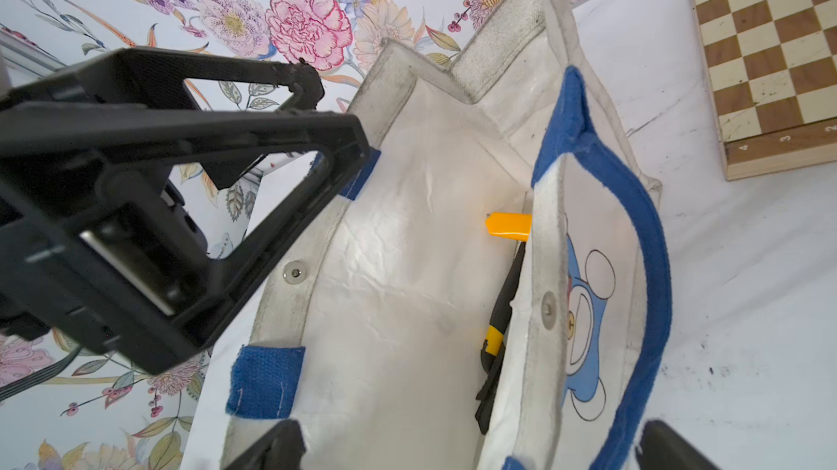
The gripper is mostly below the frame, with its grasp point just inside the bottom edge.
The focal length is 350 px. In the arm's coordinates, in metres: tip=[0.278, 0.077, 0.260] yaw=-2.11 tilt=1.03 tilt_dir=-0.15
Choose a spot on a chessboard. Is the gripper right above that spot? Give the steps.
Chessboard: pixel (828, 85)
Where the gripper would land: (529, 440)
Offset right in the picture ≈ 0.188 m
Offset up in the picture ≈ 0.224 m
Picture right, in the arm's axes = (cos(yaw), sin(yaw)) = (cos(-2.11), sin(-2.11)) = (-0.513, -0.858)
Picture up, in the arm's axes = (-sin(yaw), cos(yaw)) = (0.858, -0.513)
Move = offset right × picture right + offset up × picture up = 0.188 × (-0.513, -0.858) + 0.224 × (0.858, -0.513) = (0.096, -0.276) m
Target = tip + move = (0.278, 0.077) + (0.096, -0.276) = (0.374, -0.199) m
Length of the move = √(0.096² + (-0.276)²) = 0.292 m
Lined up (within 0.02 m)? 0.292 ≥ 0.02, so no
